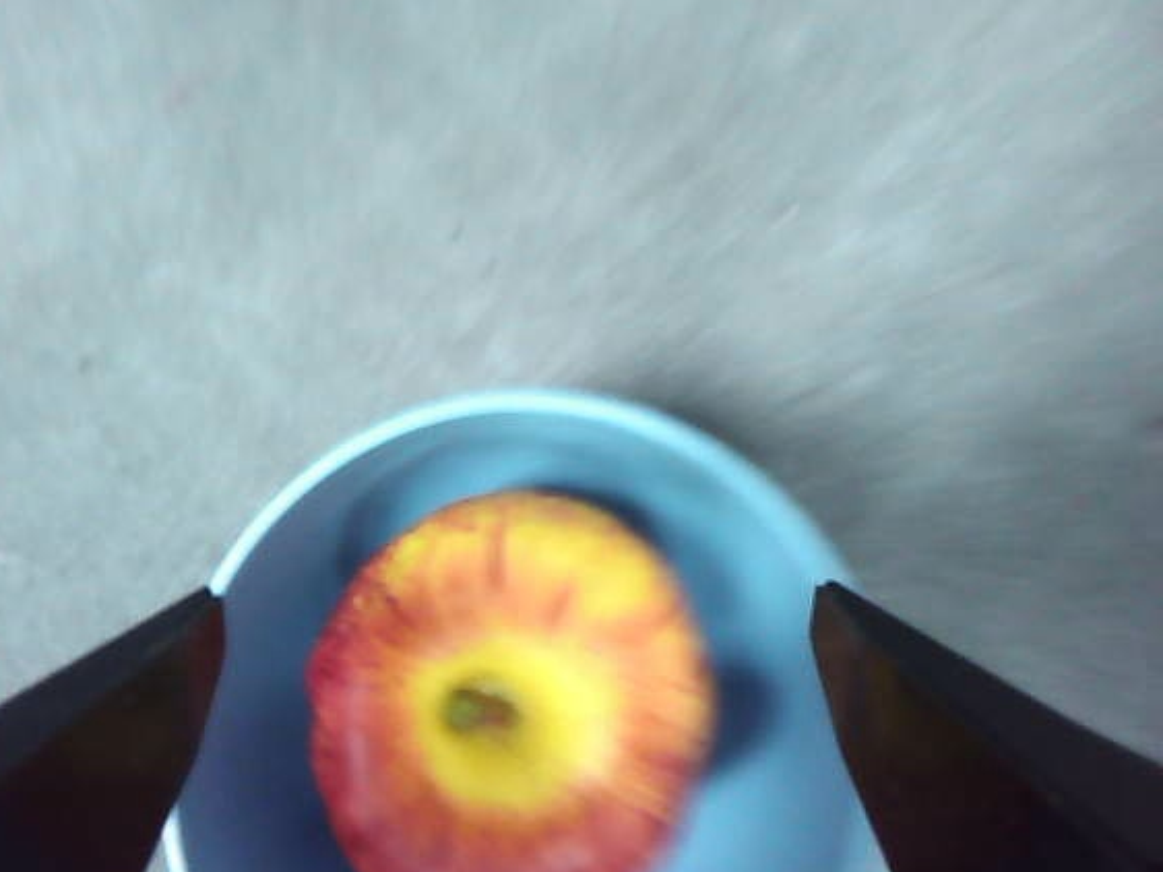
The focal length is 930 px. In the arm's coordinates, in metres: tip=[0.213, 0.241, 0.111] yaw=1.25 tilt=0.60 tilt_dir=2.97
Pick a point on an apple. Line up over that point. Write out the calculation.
Apple: at (509, 678)
Going straight down, the gripper lands at: (540, 613)
Error right in the picture ≈ -0.006 m
Error up in the picture ≈ -0.010 m
Picture right, in the arm's axes = (cos(yaw), sin(yaw)) = (cos(1.25), sin(1.25)) = (0.315, 0.949)
Picture up, in the arm's axes = (-sin(yaw), cos(yaw)) = (-0.949, 0.315)
Move = error right · picture right + error up · picture up = -0.006 · (0.315, 0.949) + (-0.010) · (-0.949, 0.315) = (0.008, -0.009) m
Goal = tip + move = (0.213, 0.241) + (0.008, -0.009) = (0.221, 0.232) m
Length of the move = √(0.008² + (-0.009)²) = 0.012 m
Lined up to begin with (within 0.02 m)? 0.012 < 0.02, so yes
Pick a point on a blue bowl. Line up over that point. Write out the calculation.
Blue bowl: at (775, 819)
Going straight down, the gripper lands at: (540, 613)
Error right in the picture ≈ 0.042 m
Error up in the picture ≈ -0.037 m
Picture right, in the arm's axes = (cos(yaw), sin(yaw)) = (cos(1.25), sin(1.25)) = (0.315, 0.949)
Picture up, in the arm's axes = (-sin(yaw), cos(yaw)) = (-0.949, 0.315)
Move = error right · picture right + error up · picture up = 0.042 · (0.315, 0.949) + (-0.037) · (-0.949, 0.315) = (0.048, 0.028) m
Goal = tip + move = (0.213, 0.241) + (0.048, 0.028) = (0.261, 0.269) m
Length of the move = √(0.048² + 0.028²) = 0.056 m
Lined up to begin with (within 0.02 m)? 0.056 ≥ 0.02, so no
